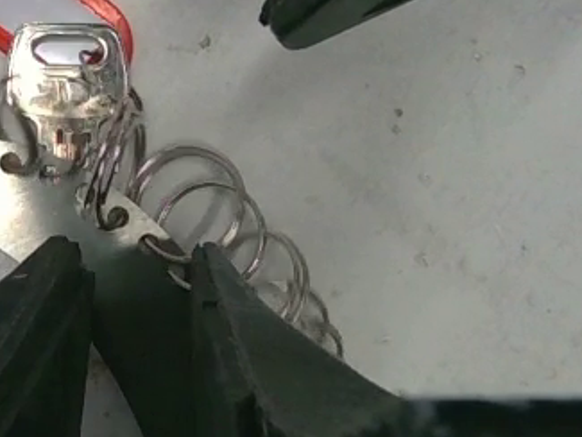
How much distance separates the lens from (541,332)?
0.609 ft

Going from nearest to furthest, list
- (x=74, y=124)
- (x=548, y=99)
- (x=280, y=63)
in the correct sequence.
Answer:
(x=74, y=124) < (x=280, y=63) < (x=548, y=99)

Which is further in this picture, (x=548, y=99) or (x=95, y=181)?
(x=548, y=99)

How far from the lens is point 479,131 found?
0.605 ft

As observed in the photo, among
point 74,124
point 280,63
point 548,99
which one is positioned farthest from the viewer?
point 548,99

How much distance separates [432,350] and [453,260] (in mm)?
20

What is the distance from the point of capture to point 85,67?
148 mm

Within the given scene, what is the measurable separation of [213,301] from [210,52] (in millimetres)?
74

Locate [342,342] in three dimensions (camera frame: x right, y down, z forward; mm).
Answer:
(10, 26, 170)

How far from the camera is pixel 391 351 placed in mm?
173

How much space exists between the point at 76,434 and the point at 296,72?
0.289 feet

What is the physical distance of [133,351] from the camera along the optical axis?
15.3 cm

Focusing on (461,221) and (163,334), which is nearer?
(163,334)

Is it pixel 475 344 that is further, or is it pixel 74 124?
pixel 475 344

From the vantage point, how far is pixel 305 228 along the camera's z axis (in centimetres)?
16.9

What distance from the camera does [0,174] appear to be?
0.149m

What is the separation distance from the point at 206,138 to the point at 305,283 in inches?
1.46

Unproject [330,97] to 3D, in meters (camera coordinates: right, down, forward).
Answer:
(0.008, -0.027, 0.173)

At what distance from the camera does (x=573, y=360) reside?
0.188 metres

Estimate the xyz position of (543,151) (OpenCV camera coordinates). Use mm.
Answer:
(57, -16, 189)

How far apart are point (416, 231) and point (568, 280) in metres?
0.038

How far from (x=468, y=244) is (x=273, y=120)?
5.2 centimetres

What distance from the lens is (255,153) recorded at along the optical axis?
0.167 meters
